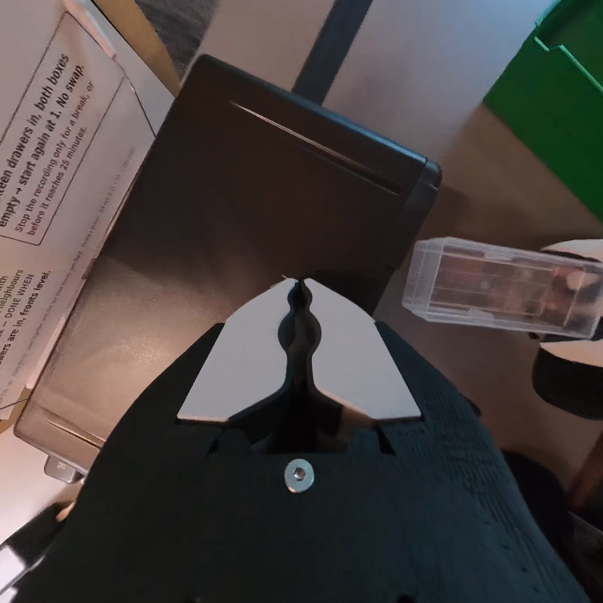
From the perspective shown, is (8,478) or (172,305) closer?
(172,305)

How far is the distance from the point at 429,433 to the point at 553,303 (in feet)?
0.789

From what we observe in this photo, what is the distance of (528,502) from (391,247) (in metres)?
0.439

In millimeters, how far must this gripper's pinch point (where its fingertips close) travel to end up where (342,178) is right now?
66

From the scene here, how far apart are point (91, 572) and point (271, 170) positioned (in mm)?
160

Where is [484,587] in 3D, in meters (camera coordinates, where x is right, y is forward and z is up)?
(0.027, 0.037, -0.042)

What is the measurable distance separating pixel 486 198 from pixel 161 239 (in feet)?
1.358

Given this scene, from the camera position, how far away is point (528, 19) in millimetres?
352

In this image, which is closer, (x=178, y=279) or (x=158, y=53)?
(x=178, y=279)

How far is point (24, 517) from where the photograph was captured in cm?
36.7

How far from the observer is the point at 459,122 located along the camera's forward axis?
355mm

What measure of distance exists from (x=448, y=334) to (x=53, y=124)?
43.7 centimetres

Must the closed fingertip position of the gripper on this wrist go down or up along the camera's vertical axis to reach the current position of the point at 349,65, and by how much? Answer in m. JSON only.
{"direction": "up", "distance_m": 0.324}

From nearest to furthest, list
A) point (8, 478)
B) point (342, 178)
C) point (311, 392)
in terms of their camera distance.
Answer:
point (311, 392) < point (342, 178) < point (8, 478)

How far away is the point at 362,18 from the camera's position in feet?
1.171

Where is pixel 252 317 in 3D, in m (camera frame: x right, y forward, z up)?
(-0.019, 0.098, -0.006)

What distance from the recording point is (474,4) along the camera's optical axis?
35.3 cm

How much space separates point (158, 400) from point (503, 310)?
0.855ft

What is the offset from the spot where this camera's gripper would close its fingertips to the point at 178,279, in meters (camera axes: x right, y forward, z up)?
(-0.071, 0.005, 0.003)

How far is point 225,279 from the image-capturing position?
14.8 centimetres

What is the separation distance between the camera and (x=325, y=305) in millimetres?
105

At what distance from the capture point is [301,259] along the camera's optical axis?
146 millimetres

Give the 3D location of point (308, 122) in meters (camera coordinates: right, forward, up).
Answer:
(0.004, 0.146, 0.103)

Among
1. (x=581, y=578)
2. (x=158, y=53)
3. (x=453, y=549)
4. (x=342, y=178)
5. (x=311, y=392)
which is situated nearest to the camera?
(x=453, y=549)

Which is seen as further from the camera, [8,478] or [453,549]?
[8,478]

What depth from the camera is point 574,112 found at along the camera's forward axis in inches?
11.05

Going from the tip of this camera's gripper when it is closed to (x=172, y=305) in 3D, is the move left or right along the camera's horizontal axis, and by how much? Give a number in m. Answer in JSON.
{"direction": "left", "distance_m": 0.075}
